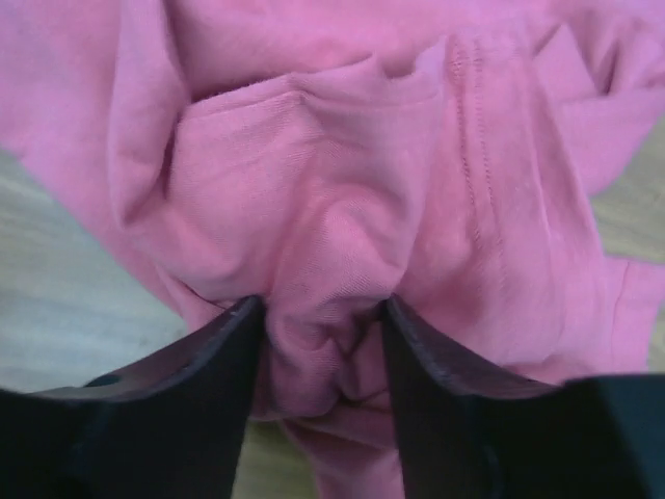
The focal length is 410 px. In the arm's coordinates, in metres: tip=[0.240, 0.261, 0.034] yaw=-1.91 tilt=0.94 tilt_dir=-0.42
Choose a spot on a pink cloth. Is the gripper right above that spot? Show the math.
Pink cloth: at (322, 312)
Going straight down, the gripper lands at: (320, 305)
Error right in the image ≈ -0.001 m
Error up in the image ≈ -0.001 m
Image right, in the arm's axes = (cos(yaw), sin(yaw)) = (cos(-1.91), sin(-1.91)) = (-0.333, -0.943)
Image up, in the arm's axes = (-sin(yaw), cos(yaw)) = (0.943, -0.333)
Move = error right · image right + error up · image up = -0.001 · (-0.333, -0.943) + (-0.001) · (0.943, -0.333) = (-0.001, 0.001) m
New position = tip + move = (0.240, 0.261) + (-0.001, 0.001) = (0.239, 0.262) m
Length of the move = √((-0.001)² + 0.001²) = 0.001 m
Lined up (within 0.02 m)? 0.001 < 0.02, so yes
